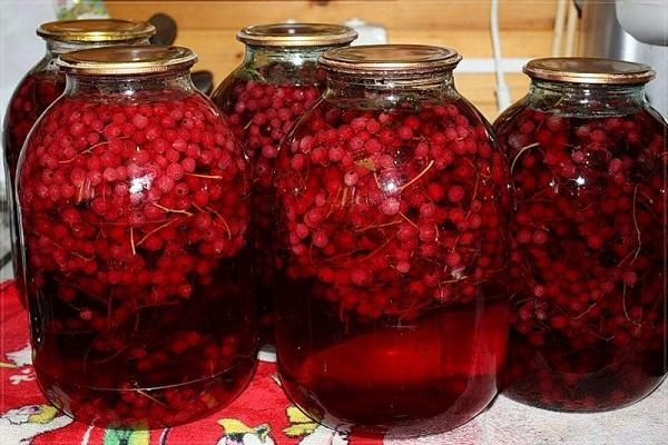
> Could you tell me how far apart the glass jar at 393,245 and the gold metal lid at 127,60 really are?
Roughly 205 mm.
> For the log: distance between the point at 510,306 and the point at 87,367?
Roughly 287 mm.
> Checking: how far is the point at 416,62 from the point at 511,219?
Roughly 132 mm.
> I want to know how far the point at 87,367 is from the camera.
Roughly 883 mm.
